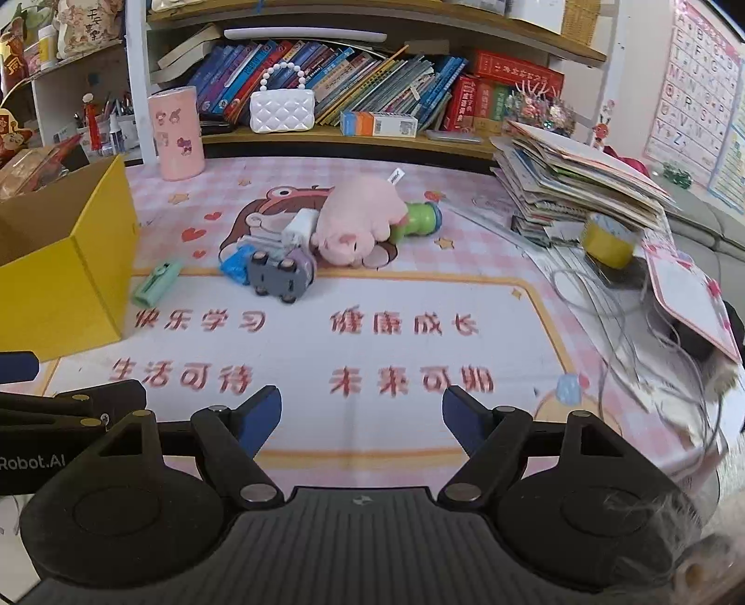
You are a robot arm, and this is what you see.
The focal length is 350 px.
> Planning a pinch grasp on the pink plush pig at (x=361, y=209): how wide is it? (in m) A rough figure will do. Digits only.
0.07
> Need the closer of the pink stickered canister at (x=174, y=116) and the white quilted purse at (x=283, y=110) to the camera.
pink stickered canister
